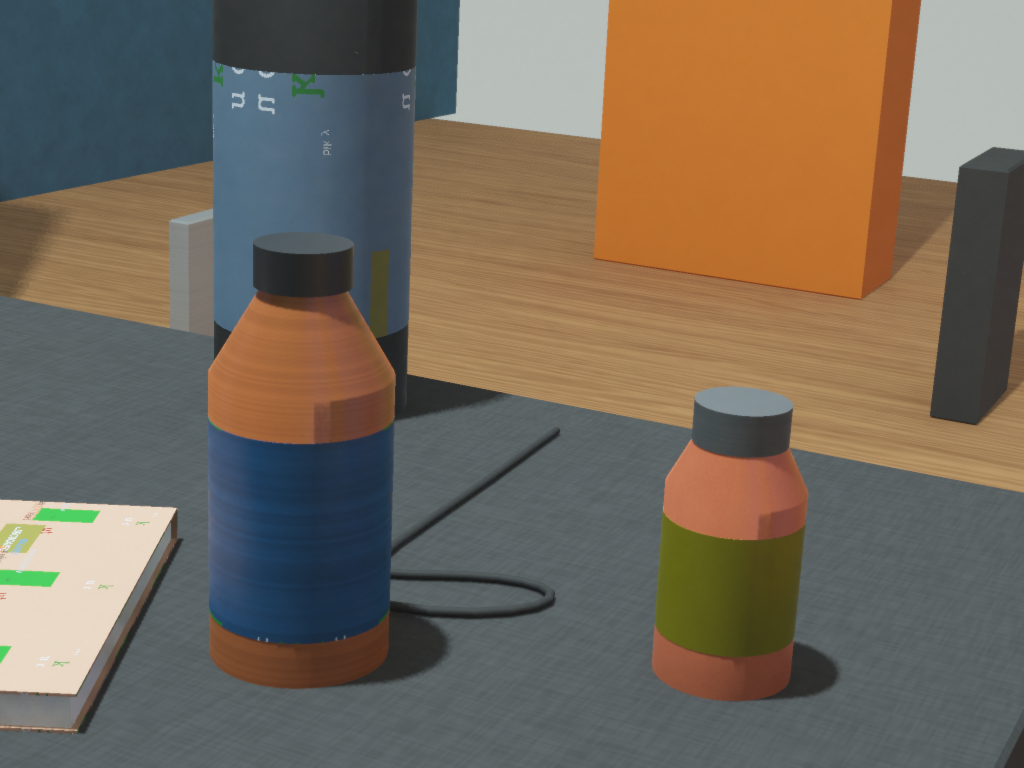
Prompt: What's the camera's distance to the bottle at <300, 475>?
Response: 20.6 inches or so.

Prompt: For the point at <753, 121> and the point at <233, 638>, whose distance to the camera is larger?
Response: The point at <753, 121>, it's more distant.

Prompt: Could you estimate how far the point at <367, 193> is from the camera?
Response: The camera is 29.7 inches from the point at <367, 193>.

Prompt: Quick one: depth of the point at <401, 460>?
Response: It's about 29.4 inches away.

